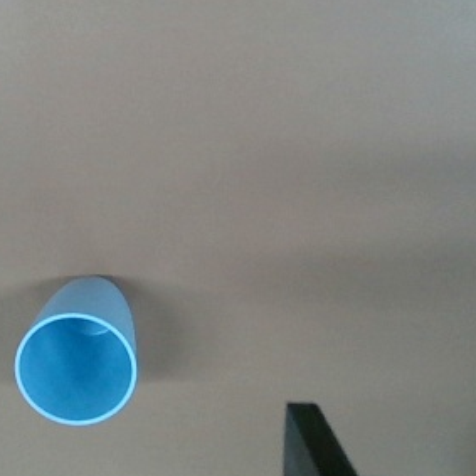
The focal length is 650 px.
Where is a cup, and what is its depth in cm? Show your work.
Location: (76, 359)
Edge pixels: (76, 280), (76, 424)
Size in the image = 424 - 280 = 144 px
Real size ≈ 10.4 cm
Distance from the camera = focal length × real size / size in the image = 650 × 10.4 / 144 = 46.9 cm
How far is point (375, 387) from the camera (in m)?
0.530
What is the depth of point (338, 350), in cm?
52.4
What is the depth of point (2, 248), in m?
0.512
